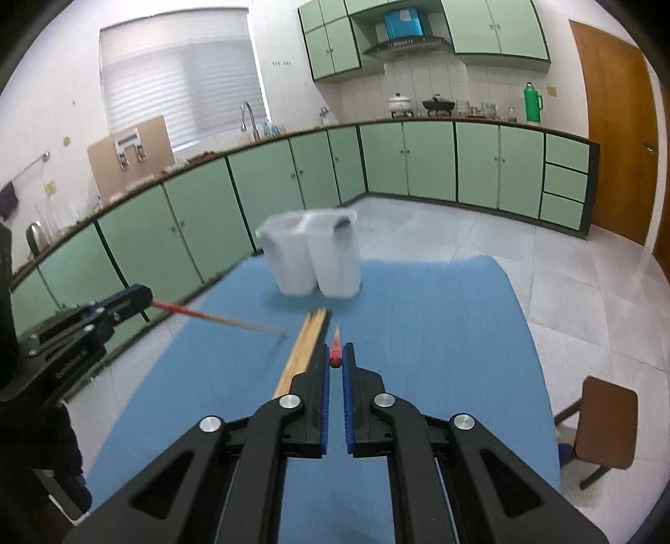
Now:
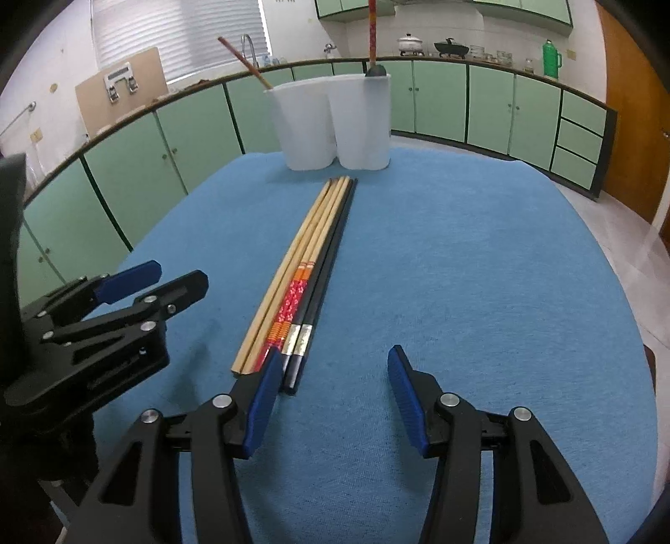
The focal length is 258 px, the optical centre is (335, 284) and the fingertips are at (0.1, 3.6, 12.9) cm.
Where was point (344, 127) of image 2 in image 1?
[321, 265]
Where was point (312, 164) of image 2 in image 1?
[298, 290]
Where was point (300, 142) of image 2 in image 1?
[289, 273]
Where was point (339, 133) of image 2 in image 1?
[317, 270]
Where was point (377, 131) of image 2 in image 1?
[347, 266]
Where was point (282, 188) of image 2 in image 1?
[274, 313]
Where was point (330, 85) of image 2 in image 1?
[308, 237]
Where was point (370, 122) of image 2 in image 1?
[341, 261]
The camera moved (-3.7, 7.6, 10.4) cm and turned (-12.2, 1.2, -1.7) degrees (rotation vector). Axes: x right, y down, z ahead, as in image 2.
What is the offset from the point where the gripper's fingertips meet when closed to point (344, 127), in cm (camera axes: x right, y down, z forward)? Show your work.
In image 1: (321, 265)
Lens distortion: too large to triangulate
Estimated depth ≈ 26.0 cm
Right of the camera ≈ 1.1 cm
Down from the camera ≈ -18.4 cm
From the fingertips = (right, down, depth) − fingertips = (1.1, -18.4, 26.0) − (0.1, 3.6, 12.9) = (1.0, -22.0, 13.1) cm
Is that point where the fingertips would close? no
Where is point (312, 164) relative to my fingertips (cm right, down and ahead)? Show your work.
In image 1: (298, 290)
Lens distortion: too large to triangulate
Estimated depth ≈ 31.2 cm
Right of the camera ≈ -3.0 cm
Down from the camera ≈ -15.7 cm
From the fingertips = (right, down, depth) − fingertips = (-3.0, -15.7, 31.2) − (0.1, 3.6, 12.9) = (-3.1, -19.3, 18.3) cm
Is that point where the fingertips would close? no
